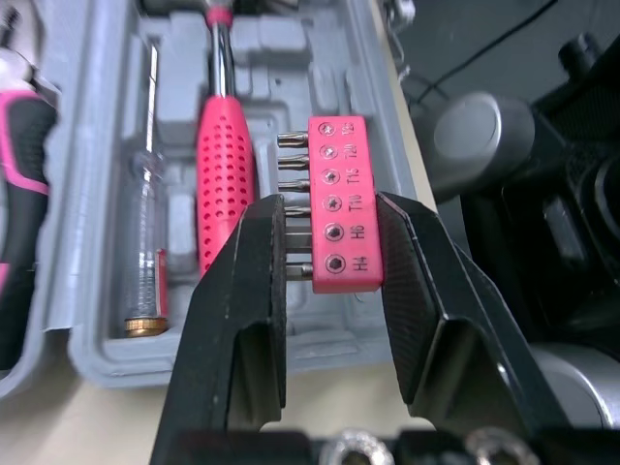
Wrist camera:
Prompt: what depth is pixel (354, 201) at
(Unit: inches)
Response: Depth: 3.7 in.

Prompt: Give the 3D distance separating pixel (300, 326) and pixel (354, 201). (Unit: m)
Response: The distance is about 0.060 m.

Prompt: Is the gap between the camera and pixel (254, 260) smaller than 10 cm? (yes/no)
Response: yes

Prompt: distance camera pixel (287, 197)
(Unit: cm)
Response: 12.4 cm.

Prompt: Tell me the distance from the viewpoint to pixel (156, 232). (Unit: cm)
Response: It's 13.7 cm away.

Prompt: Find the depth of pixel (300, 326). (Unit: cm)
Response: Around 13.6 cm.

